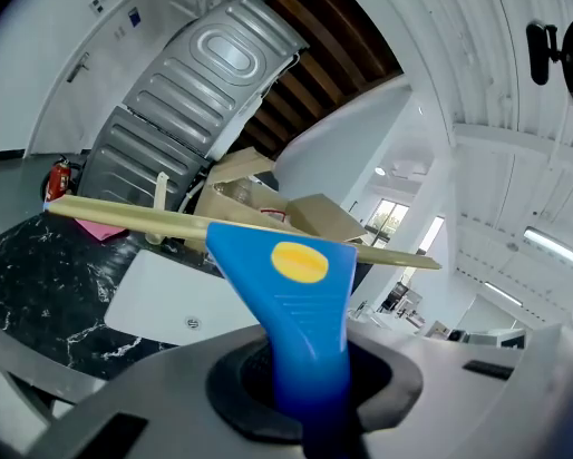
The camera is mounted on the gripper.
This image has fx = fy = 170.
Operator: Tell me the distance between the camera and the blue handle seen at (308, 311).
A. 1.3 in
B. 2.0 in
C. 3.0 in
D. 4.6 in
Robot: C
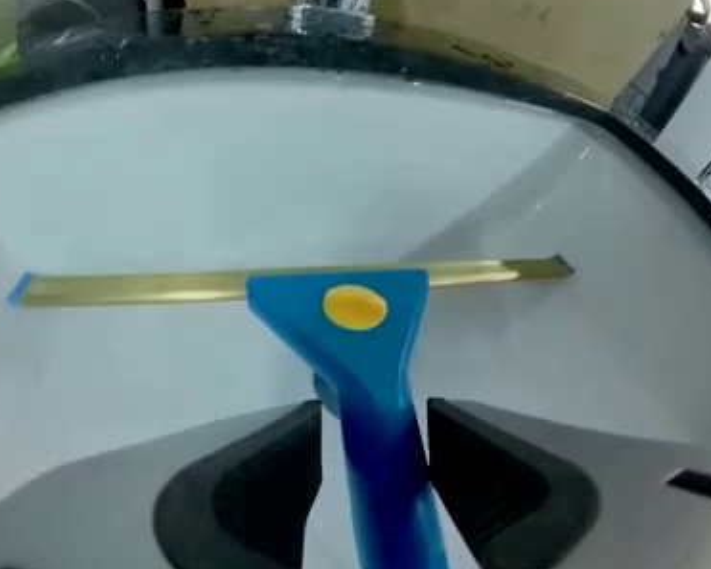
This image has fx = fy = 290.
Operator: Tell me the distance between the camera and the spot at pixel (598, 142).
A. 3.7 in
B. 6.5 in
Robot: B
